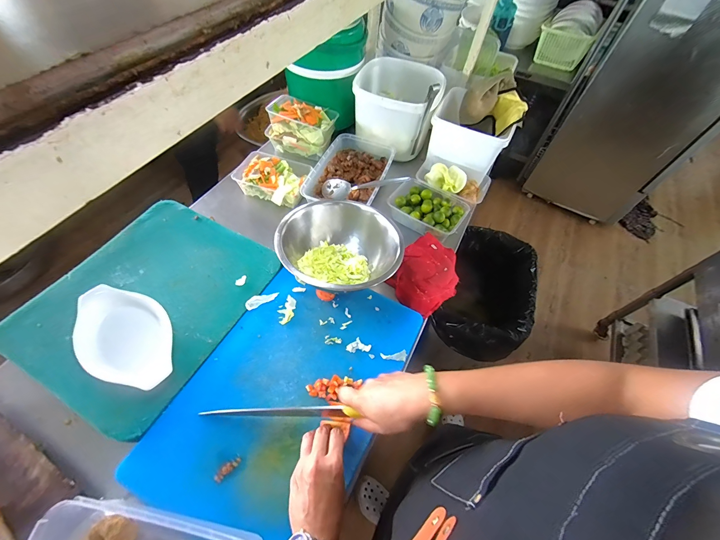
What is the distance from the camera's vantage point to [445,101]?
825 mm

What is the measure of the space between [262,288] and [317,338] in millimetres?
150

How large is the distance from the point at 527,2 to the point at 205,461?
2345 mm

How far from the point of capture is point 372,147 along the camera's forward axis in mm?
792

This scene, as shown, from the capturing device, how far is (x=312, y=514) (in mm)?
349

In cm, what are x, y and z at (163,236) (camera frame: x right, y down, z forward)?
(-42.0, -7.2, 64.5)

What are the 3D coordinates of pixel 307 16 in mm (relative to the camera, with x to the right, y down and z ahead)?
(-28, -137, 163)

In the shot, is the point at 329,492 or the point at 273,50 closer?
the point at 273,50

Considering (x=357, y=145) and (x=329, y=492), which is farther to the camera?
(x=357, y=145)

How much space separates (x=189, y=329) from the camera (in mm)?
532

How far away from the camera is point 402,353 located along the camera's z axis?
1.762 ft

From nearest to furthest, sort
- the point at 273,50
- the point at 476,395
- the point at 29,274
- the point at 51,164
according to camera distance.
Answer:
1. the point at 51,164
2. the point at 273,50
3. the point at 476,395
4. the point at 29,274

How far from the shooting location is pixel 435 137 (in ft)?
2.513

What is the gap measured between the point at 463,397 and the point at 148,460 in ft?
1.477

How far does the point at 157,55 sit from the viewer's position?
11.4 centimetres

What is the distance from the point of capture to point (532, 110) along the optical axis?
191.4cm

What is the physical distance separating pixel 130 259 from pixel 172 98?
24.91 inches

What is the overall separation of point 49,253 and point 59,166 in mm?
2020

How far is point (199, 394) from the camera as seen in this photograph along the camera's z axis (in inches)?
19.01

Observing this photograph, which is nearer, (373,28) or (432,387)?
(432,387)

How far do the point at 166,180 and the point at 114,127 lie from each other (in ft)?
6.393

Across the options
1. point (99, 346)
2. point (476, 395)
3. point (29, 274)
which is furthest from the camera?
point (29, 274)

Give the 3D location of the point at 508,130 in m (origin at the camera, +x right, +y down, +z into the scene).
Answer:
(0.368, -0.347, 0.750)
